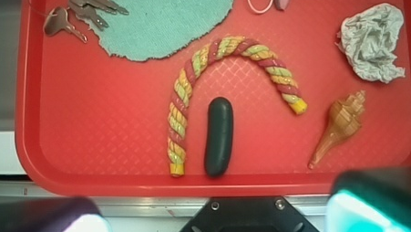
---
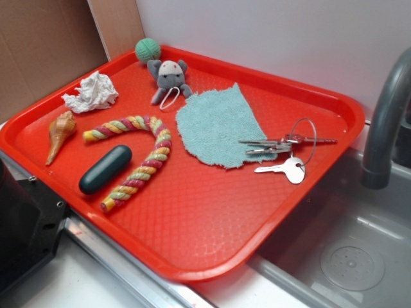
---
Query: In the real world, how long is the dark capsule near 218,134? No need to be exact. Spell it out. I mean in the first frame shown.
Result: Seven centimetres.
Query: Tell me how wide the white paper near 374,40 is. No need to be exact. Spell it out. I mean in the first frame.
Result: Six centimetres.
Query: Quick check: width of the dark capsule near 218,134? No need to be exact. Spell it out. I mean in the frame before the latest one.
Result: Two centimetres.
